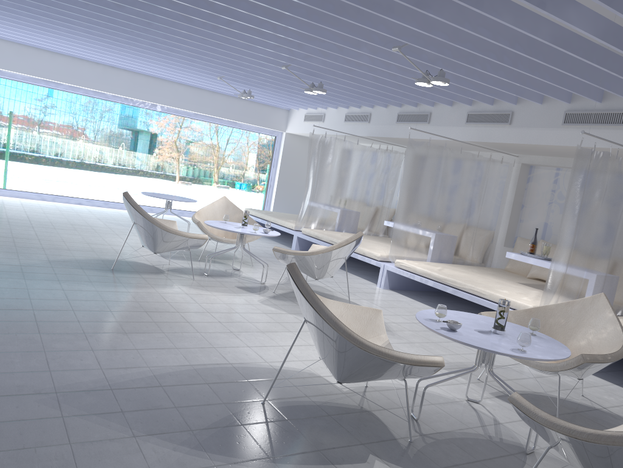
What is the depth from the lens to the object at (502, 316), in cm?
297.5
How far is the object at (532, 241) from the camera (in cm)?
607.1
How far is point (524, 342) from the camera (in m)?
2.649
